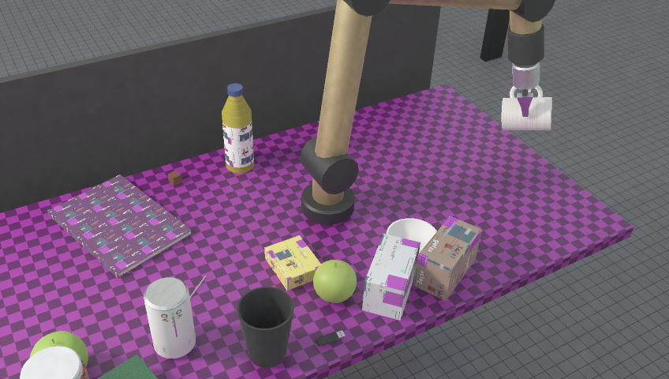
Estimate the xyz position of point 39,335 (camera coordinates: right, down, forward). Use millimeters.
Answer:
(-475, 235, 1120)

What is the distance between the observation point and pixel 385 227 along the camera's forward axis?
1.348m

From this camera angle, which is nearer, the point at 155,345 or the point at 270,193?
the point at 155,345

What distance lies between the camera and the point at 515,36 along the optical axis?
138.5 cm

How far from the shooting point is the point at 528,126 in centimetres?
149.4

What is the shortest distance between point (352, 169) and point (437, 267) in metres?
0.249

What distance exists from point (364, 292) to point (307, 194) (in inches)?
11.13

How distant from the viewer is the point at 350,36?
1133 mm

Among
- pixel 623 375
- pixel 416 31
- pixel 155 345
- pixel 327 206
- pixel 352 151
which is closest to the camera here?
pixel 155 345

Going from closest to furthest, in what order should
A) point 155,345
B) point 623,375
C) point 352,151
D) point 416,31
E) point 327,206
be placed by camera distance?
point 155,345 < point 327,206 < point 352,151 < point 416,31 < point 623,375

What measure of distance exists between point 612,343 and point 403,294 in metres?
1.318

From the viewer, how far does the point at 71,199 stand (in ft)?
4.478

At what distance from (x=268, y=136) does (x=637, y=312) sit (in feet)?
4.696

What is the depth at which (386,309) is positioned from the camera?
1.161m

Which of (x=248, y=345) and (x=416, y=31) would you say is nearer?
(x=248, y=345)

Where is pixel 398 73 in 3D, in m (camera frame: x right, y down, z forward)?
(0.162, -0.295, 1.777)

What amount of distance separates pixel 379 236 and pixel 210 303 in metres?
0.346

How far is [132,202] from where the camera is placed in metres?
1.363

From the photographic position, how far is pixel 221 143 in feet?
5.305

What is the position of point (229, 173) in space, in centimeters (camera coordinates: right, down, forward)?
(-22.1, -3.4, 146.2)

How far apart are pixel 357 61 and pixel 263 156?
1.379ft

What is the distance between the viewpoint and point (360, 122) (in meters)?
1.626
